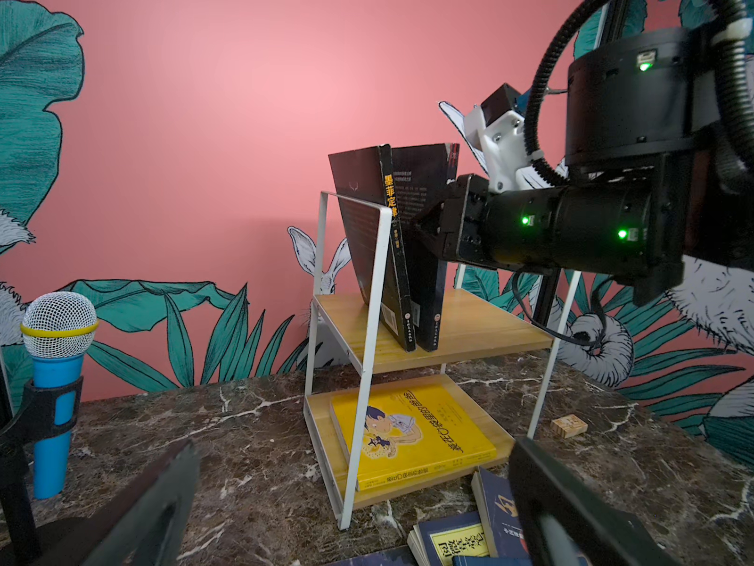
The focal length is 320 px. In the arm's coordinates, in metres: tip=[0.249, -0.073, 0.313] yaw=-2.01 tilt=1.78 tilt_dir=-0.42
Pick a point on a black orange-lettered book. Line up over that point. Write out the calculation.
Black orange-lettered book: pixel (392, 205)
Where the gripper would land: below the image
Error right in the image ≈ 0.040 m
Error up in the image ≈ 0.231 m
Image right, in the arm's axes = (cos(yaw), sin(yaw)) = (cos(-2.01), sin(-2.01)) = (-0.425, -0.905)
Image up, in the arm's axes = (-sin(yaw), cos(yaw)) = (0.905, -0.425)
Move = error right * image right + error up * image up = 0.040 * (-0.425, -0.905) + 0.231 * (0.905, -0.425) = (0.192, -0.134) m
New position = tip + move = (0.249, -0.073) + (0.192, -0.134) = (0.441, -0.207) m
Distance to move = sqrt(0.192^2 + (-0.134)^2) = 0.234 m
Lined up before the move (within 0.02 m)? 0.234 >= 0.02, so no
